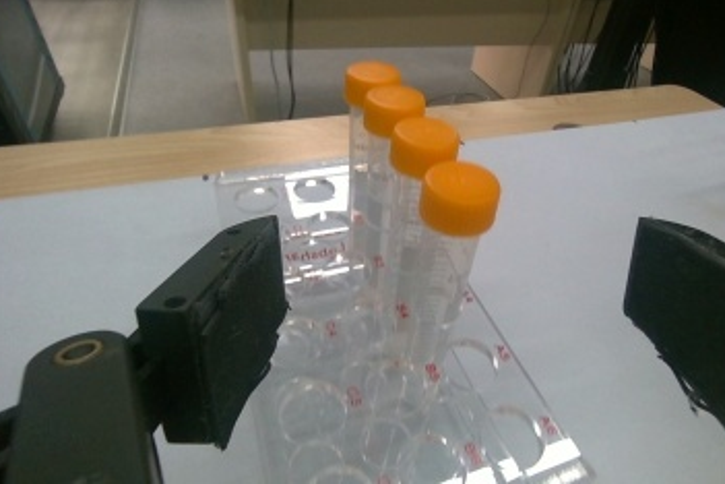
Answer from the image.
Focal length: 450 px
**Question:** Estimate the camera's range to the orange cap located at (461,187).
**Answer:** 11.5 cm

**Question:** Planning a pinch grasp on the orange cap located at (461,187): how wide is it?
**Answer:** 1.9 cm

